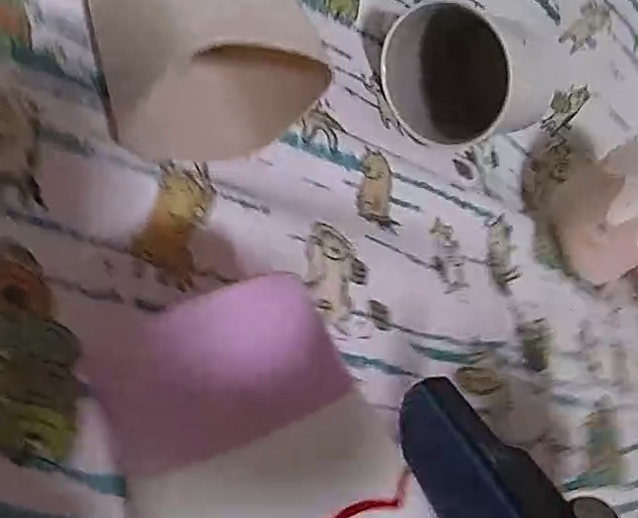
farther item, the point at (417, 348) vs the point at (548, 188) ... the point at (548, 188)
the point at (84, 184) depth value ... 19.4 centimetres
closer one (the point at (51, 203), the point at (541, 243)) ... the point at (51, 203)
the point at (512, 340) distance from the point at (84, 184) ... 24.5 centimetres
